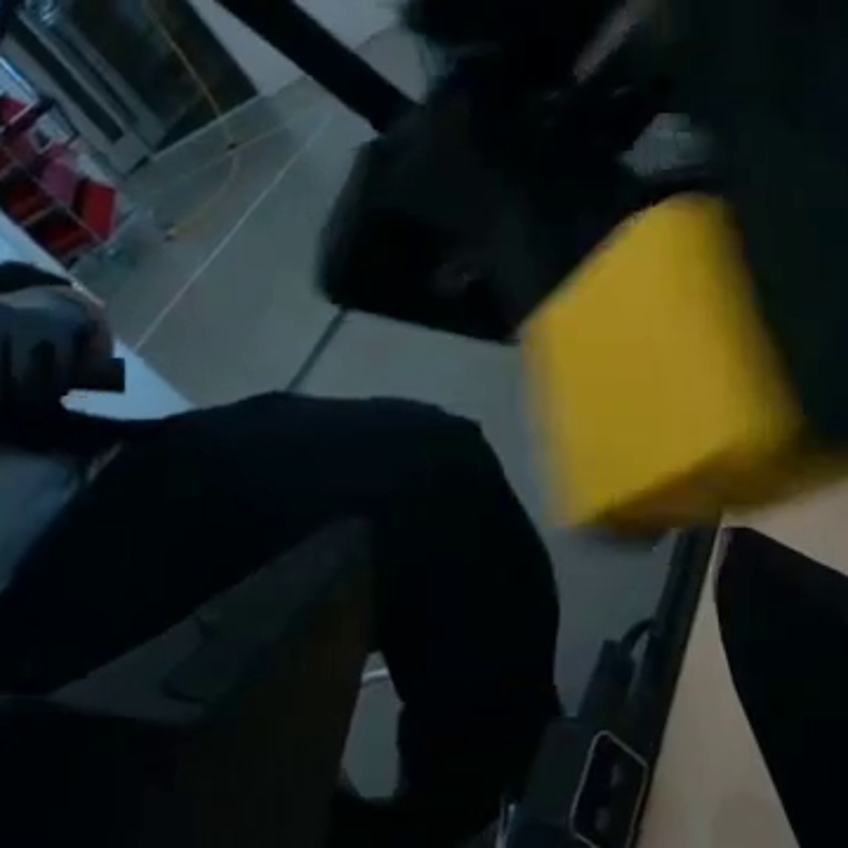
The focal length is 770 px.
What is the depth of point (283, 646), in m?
0.071
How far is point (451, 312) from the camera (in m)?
0.195
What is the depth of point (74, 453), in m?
0.649
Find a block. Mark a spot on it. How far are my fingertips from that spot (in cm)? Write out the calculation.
Where the fingertips would meet: at (545, 557), depth ≈ 10.9 cm
Block: at (667, 366), depth ≈ 9.1 cm
Ahead = object depth − fingertip depth = 9.1 − 10.9 = -1.8 cm
Right of the fingertips ≈ 1.3 cm
Down from the fingertips ≈ -2.6 cm
Straight-line distance = √(ahead² + right² + down²) = √((-1.8)² + 1.3² + (-2.6)²) = 3.4 cm
